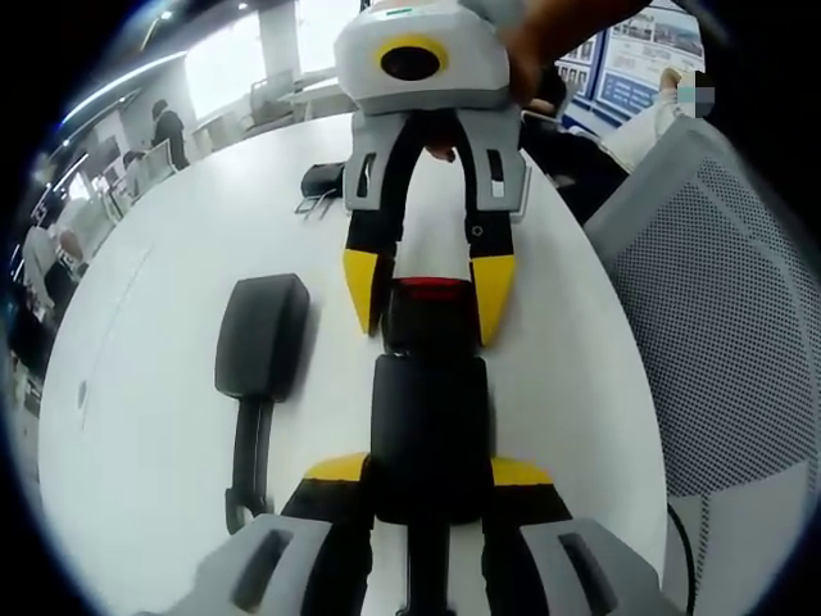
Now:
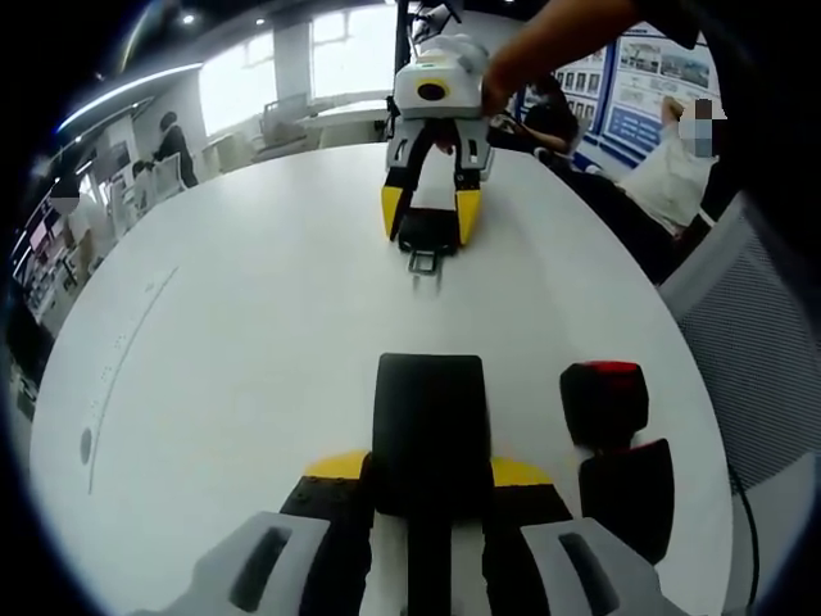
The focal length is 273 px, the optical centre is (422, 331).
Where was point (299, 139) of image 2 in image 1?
[287, 114]
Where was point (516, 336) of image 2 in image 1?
hidden
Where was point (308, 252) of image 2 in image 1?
[238, 214]
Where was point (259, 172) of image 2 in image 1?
[228, 152]
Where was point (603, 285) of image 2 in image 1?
hidden
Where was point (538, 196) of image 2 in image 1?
hidden
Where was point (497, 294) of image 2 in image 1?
hidden
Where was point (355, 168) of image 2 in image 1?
[303, 139]
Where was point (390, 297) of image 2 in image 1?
[279, 238]
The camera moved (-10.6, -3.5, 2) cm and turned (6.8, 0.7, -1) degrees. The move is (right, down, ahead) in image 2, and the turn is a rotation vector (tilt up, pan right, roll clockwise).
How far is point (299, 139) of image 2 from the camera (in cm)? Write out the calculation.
Match in image 1: (287, 114)
Lens distortion: too large to triangulate
Depth by eye ~ 201.6 cm
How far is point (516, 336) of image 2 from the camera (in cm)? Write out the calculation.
Match in image 1: hidden, so can't triangulate
Depth by eye ~ 17.8 cm
